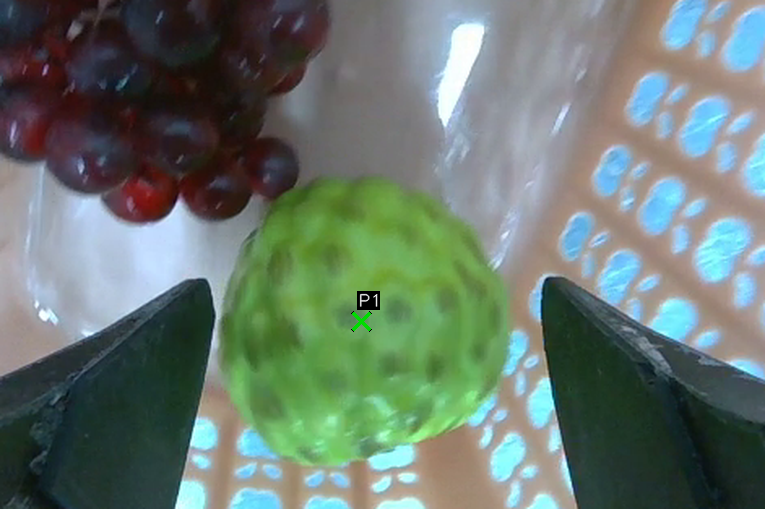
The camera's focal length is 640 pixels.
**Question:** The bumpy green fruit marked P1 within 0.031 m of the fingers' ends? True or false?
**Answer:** true

